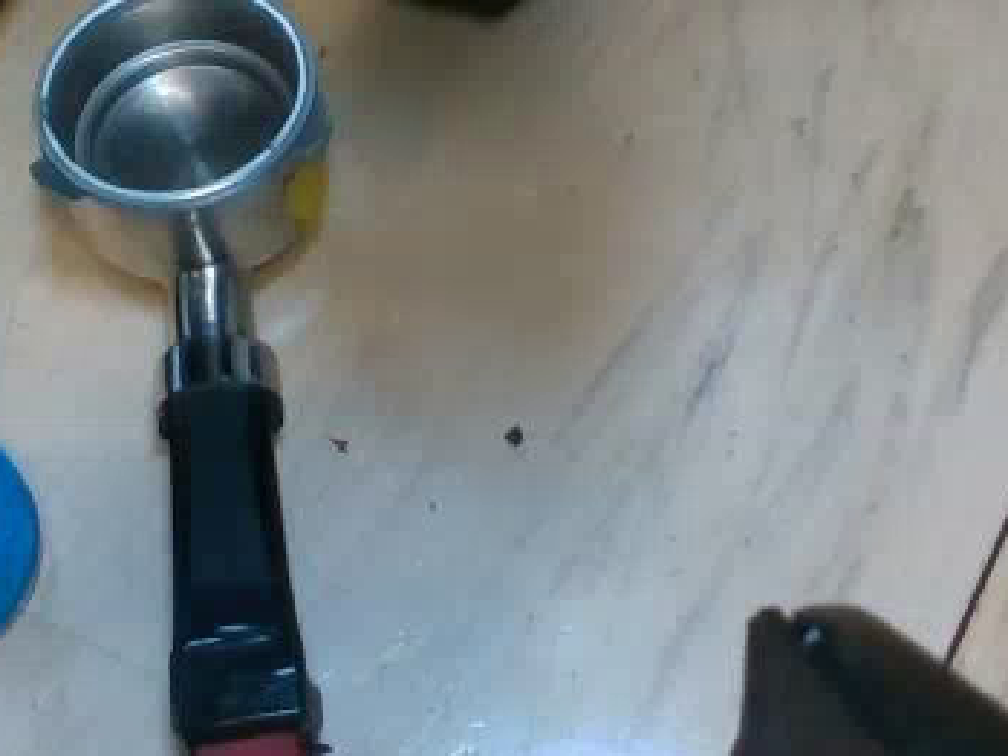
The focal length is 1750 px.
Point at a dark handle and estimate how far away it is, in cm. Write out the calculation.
Location: (241, 662)
Edges: (233, 381), (245, 733)
Size in pixels = √((245 - 233)² + (733 - 381)²) = 352 px
Actual size ≈ 7.0 cm
Distance from the camera = focal length · actual size / size in pixels = 1750 · 7.0 / 352 = 34.8 cm
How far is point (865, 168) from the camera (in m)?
0.379
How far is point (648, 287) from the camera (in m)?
0.374
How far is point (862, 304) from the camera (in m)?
0.367
